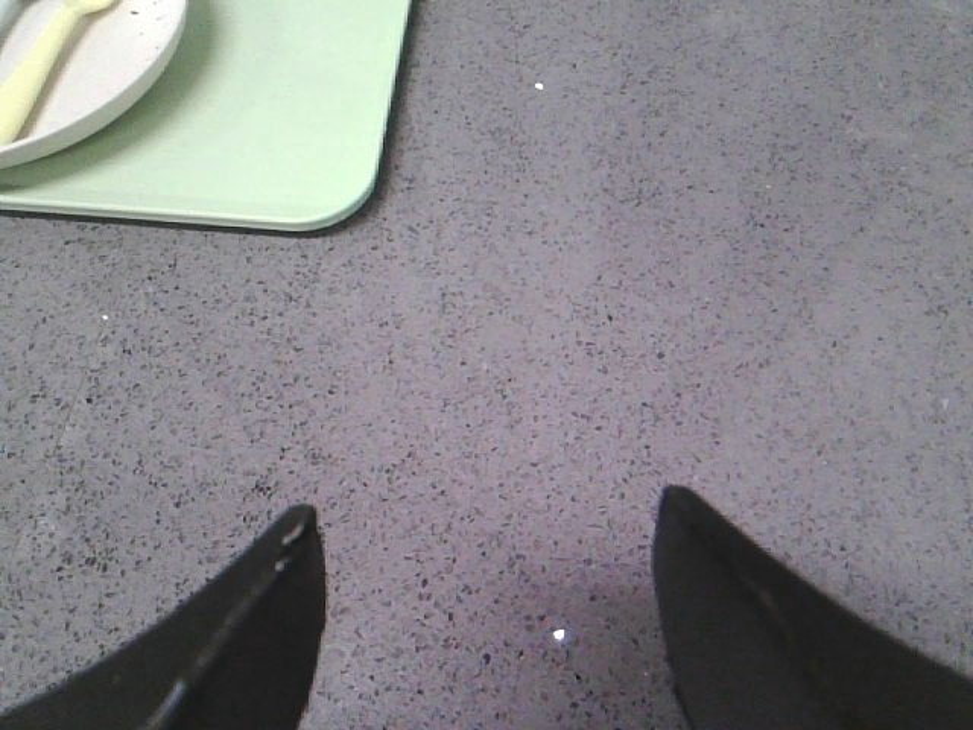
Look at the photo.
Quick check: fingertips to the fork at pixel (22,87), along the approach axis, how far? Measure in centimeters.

roughly 30.8 centimeters

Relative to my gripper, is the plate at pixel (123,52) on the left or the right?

left

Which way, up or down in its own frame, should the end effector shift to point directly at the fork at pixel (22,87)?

up

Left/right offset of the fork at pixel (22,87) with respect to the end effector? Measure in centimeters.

24.0 centimeters left

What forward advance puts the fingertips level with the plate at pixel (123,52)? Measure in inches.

roughly 13.0 inches

